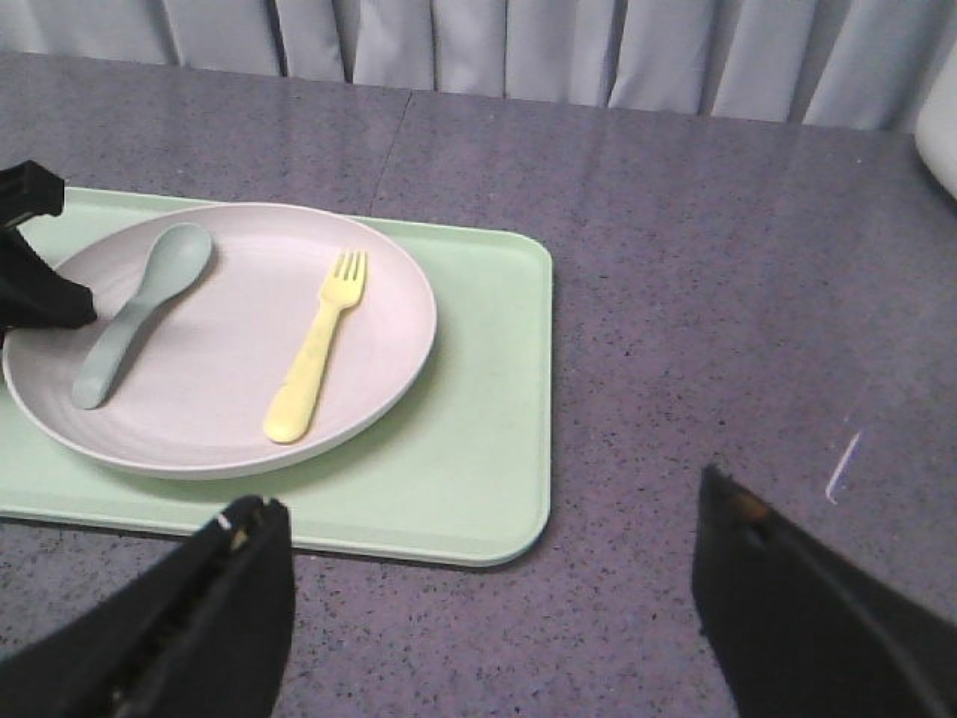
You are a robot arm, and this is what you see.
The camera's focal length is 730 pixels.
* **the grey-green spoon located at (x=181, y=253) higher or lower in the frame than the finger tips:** higher
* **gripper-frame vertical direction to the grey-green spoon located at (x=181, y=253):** down
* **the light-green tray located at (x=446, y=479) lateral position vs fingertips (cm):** left 1.8
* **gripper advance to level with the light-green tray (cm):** 22.3
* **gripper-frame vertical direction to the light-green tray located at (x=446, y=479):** down
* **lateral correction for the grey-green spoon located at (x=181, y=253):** left
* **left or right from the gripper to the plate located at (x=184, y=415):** left
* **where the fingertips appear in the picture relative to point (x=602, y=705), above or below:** above
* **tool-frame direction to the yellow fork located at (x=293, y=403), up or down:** down
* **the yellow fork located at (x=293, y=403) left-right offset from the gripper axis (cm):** left 10.2
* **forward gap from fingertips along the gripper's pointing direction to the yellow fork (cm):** 26.2
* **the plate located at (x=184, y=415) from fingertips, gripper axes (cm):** left 15.8, down 10.3, forward 25.4
